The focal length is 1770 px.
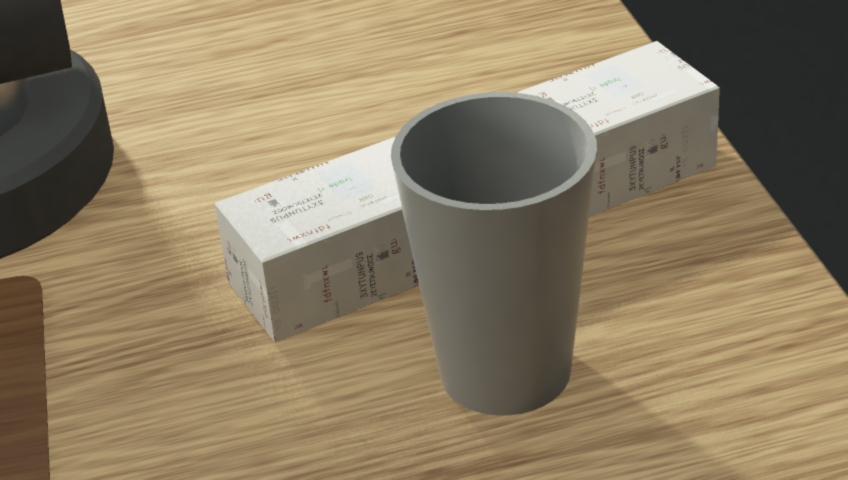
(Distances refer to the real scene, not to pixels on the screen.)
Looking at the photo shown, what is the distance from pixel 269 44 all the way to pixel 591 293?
0.231m

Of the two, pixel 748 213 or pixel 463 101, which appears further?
pixel 748 213

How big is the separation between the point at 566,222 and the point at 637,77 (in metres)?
0.156

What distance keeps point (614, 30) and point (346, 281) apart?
0.722 feet

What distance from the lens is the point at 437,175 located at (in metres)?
0.591

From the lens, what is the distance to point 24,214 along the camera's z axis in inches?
26.83

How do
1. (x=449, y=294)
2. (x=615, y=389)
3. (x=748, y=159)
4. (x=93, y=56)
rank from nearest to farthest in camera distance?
(x=449, y=294) → (x=615, y=389) → (x=93, y=56) → (x=748, y=159)

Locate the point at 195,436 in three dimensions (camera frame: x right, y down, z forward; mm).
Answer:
(-78, 67, 603)

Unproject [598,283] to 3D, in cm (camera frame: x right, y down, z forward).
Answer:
(6.4, 1.6, 65.3)

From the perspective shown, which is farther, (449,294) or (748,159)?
(748,159)

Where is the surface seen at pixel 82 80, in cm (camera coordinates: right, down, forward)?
(-13.9, -6.5, 72.4)

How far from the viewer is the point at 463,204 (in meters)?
0.539

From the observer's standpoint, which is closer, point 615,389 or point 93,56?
point 615,389

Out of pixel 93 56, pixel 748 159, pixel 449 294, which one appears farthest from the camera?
pixel 748 159

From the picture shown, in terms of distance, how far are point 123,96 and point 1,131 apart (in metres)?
0.092

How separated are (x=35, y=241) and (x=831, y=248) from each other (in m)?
1.223

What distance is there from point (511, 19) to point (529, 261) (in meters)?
0.276

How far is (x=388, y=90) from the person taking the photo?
767 millimetres

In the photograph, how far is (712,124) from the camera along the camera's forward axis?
691mm

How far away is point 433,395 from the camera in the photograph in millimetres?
611

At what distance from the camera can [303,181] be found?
65.1 cm

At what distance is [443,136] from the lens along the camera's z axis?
1.925 feet

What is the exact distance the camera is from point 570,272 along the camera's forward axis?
569mm
